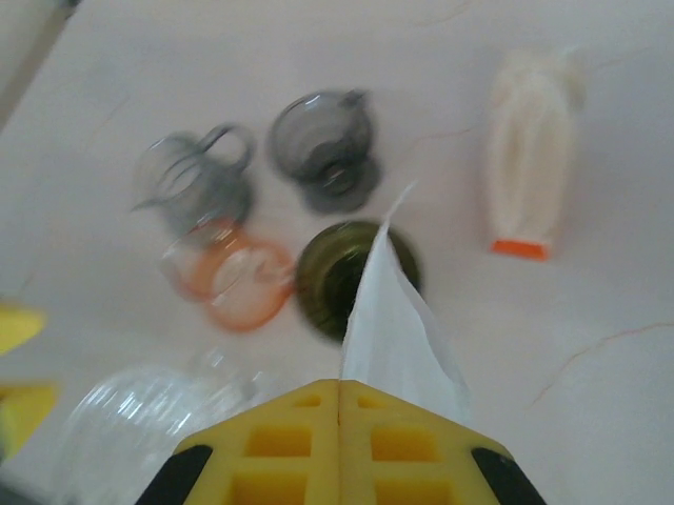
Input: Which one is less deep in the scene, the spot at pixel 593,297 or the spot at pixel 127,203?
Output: The spot at pixel 593,297
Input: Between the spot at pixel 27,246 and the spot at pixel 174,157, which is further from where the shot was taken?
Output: The spot at pixel 27,246
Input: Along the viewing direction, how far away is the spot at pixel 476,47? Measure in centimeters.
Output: 48.3 cm
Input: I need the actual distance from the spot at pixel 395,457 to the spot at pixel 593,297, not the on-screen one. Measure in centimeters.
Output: 36.2 cm
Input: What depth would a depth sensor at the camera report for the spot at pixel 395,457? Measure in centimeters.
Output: 7.2 cm
